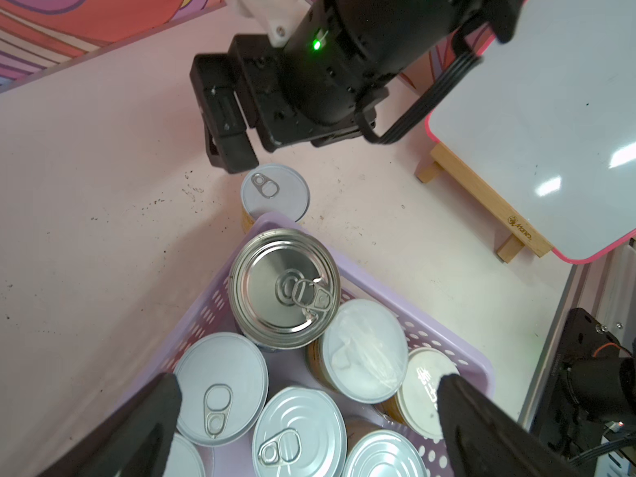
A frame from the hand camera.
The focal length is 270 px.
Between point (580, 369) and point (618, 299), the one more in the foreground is point (580, 369).
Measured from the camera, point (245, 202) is 27.9 cm away.
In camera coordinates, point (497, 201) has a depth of 36.9 cm.
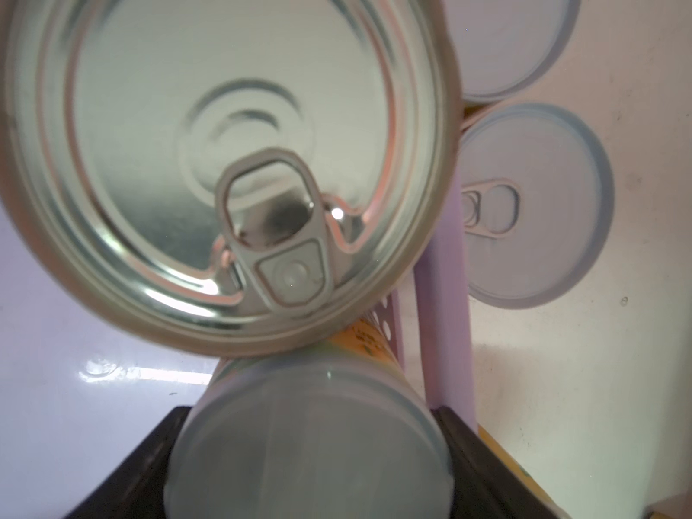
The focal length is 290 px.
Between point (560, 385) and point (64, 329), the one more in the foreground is point (64, 329).
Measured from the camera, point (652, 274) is 21.3 cm away.
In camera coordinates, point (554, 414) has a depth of 21.3 cm.
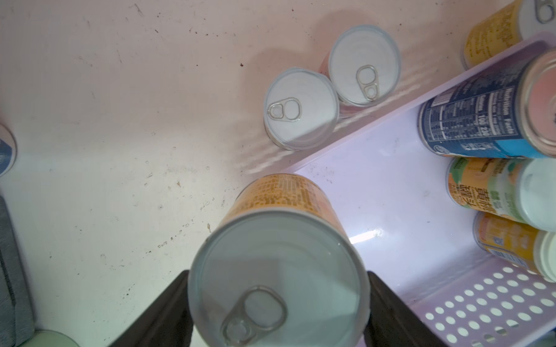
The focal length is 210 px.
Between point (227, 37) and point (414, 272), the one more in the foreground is point (227, 37).
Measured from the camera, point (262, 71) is 25.2 cm away.
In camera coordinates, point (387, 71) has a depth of 20.4 cm.
